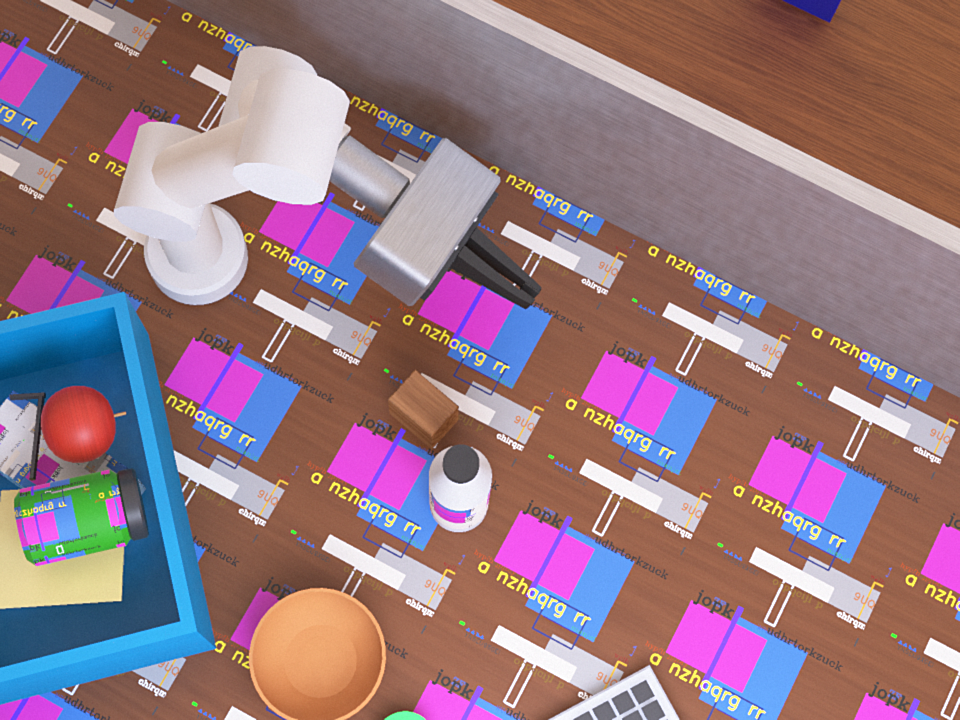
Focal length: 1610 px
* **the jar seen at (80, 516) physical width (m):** 0.06
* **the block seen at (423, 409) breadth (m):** 0.06
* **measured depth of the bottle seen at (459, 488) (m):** 1.33
